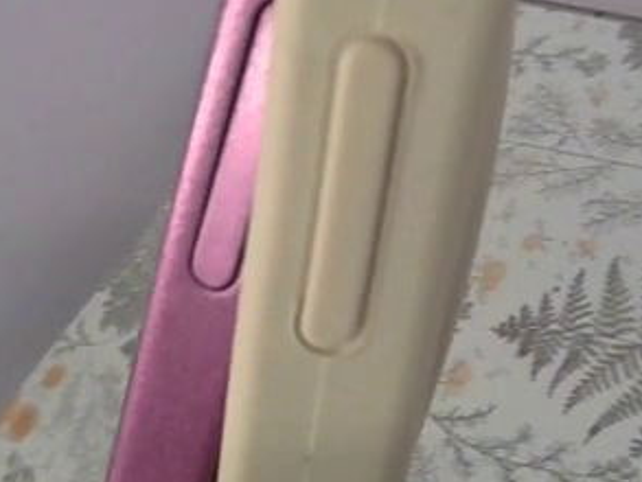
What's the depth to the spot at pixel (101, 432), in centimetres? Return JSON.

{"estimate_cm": 61.4}

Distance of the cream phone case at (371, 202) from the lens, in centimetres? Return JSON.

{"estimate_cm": 5.2}

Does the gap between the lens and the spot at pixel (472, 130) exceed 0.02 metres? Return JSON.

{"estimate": true}

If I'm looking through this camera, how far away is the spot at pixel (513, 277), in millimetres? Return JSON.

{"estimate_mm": 488}

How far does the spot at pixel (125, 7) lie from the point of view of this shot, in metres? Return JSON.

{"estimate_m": 0.703}

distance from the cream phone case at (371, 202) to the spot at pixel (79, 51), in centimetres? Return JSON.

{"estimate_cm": 68.3}

